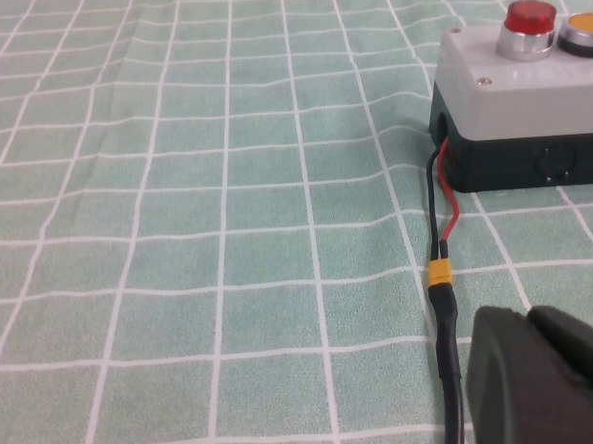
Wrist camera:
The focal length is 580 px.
delta depth the spot at pixel <376, 199> vs the spot seen at <438, 274>? Give it in centimetres. Format: JSON
Answer:
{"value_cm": 6.1}
Between the spot seen at <438, 274> and the spot at pixel <376, 199>, what's the distance? Give it in centimetres. Format: JSON
Answer:
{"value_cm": 7.5}
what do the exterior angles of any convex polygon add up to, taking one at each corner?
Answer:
they always add up to 360 degrees.
Quick one: depth of the spot at pixel <20, 265>? Give it in centimetres. Format: JSON
Answer:
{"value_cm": 33.6}
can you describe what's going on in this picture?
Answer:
a grey and black box with a red button and a yellow-orange button sits at the upper right of a pale green surface marked with a grid. black and red wires come out of the box and run into a thicker black cable near an orange-yellow band. a dark object, likely part of the gripper, pokes in at the lower right corner.
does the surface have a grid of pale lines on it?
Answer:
yes, pale lines cross the greenish surface in a grid.
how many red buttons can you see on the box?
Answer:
there's one red button on the box.
